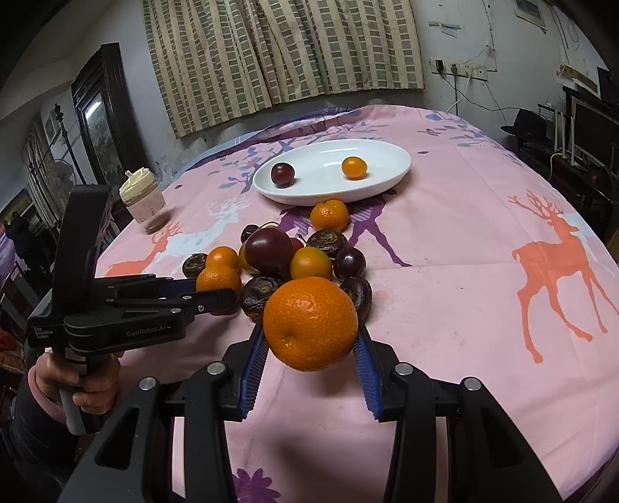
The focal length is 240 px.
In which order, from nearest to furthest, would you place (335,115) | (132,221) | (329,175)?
1. (329,175)
2. (132,221)
3. (335,115)

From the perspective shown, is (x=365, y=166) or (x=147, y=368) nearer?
(x=147, y=368)

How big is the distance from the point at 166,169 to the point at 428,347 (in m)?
1.582

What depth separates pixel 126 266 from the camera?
33.4cm

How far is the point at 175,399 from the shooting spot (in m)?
0.061

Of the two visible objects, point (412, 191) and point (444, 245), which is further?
point (412, 191)

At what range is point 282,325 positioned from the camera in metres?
0.101

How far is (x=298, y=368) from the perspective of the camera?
0.104 m

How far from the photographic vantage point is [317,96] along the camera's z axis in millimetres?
1019

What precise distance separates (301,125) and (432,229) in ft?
1.918

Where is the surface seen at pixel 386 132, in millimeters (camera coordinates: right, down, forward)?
(205, -356, 553)

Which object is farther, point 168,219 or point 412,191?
point 168,219

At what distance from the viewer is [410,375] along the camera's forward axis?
2.74 inches

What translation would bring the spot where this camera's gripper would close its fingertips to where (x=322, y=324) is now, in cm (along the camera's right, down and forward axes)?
(0.3, -1.1, -3.2)

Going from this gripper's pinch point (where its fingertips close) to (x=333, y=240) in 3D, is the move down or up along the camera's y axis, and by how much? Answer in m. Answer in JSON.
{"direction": "up", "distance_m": 0.059}

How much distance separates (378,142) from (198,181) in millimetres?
453

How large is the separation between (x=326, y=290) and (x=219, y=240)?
250 millimetres

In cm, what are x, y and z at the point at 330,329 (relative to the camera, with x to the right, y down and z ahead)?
(0.8, 2.8, 9.7)

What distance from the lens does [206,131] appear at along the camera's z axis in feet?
3.987

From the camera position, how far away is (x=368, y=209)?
0.943 ft

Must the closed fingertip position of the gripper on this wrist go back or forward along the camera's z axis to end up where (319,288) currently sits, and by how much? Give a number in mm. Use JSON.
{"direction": "back", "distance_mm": 23}

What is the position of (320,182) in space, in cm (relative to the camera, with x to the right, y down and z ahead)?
(1.5, -13.1, 36.8)

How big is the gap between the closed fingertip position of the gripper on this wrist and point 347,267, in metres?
0.079

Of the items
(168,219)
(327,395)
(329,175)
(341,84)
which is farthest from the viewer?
(341,84)

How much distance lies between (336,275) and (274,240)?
0.060 meters

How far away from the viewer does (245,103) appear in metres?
0.990

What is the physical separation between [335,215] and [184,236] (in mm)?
251
